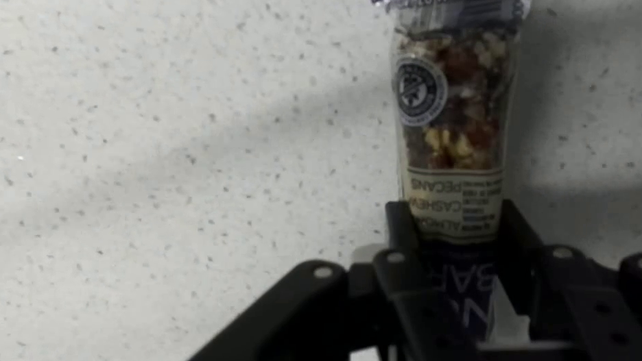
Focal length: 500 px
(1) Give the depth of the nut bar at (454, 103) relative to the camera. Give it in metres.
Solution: 0.142 m.
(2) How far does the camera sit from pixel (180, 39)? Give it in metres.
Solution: 0.183 m.
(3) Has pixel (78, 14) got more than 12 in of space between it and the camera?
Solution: No.
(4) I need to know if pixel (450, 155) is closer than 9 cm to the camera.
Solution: No.
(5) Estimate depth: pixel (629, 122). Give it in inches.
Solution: 6.7 in.
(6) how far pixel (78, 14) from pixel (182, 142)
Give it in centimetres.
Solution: 5.6 cm.
